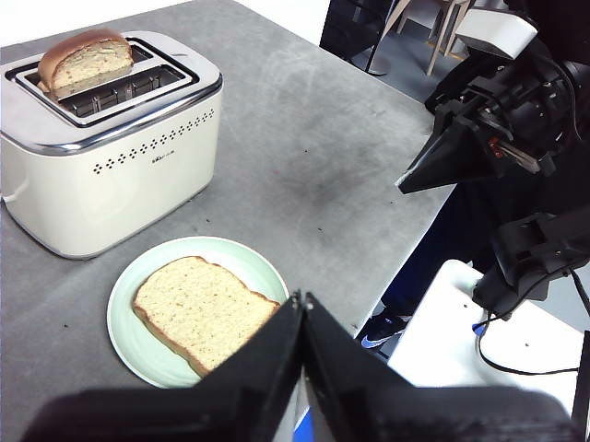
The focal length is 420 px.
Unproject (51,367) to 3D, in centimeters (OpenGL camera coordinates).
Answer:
(-24.9, -14.6, -41.7)

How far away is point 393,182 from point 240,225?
11.91 inches

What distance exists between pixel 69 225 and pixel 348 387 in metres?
0.448

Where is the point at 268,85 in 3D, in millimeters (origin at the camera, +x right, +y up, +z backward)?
(-69, 285, -872)

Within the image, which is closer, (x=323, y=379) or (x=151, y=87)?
(x=323, y=379)

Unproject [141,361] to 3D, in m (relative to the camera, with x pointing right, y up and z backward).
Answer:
(-0.166, -0.145, -0.436)

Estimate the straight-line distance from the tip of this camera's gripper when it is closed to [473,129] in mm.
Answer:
273

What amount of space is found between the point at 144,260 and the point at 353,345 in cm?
45.1

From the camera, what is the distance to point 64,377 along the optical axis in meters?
0.415

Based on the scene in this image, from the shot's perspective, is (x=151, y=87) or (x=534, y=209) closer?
(x=151, y=87)

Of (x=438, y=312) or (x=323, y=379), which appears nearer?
(x=323, y=379)

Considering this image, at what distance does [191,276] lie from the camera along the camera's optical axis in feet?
1.633

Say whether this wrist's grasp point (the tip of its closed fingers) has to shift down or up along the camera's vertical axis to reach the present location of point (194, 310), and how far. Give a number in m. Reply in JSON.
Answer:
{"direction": "down", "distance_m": 0.073}

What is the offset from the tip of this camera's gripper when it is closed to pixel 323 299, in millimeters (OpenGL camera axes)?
(28, -75, -410)

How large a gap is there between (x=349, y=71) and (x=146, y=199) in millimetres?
667

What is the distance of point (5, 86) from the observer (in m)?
0.411

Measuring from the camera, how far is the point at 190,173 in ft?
1.790

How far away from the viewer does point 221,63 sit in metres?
0.888

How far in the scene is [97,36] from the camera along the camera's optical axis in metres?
0.424

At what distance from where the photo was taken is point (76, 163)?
39.0 centimetres

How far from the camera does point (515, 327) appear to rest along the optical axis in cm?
57.6

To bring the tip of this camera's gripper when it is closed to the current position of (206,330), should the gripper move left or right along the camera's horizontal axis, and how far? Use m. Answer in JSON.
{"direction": "left", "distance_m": 0.104}

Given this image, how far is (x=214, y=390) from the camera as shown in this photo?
57 millimetres

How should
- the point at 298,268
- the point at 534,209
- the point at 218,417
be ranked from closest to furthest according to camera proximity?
the point at 218,417 < the point at 298,268 < the point at 534,209

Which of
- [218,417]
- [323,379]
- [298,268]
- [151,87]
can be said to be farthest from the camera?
[298,268]

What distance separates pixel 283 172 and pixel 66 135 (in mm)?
362

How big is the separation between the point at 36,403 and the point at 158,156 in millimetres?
270
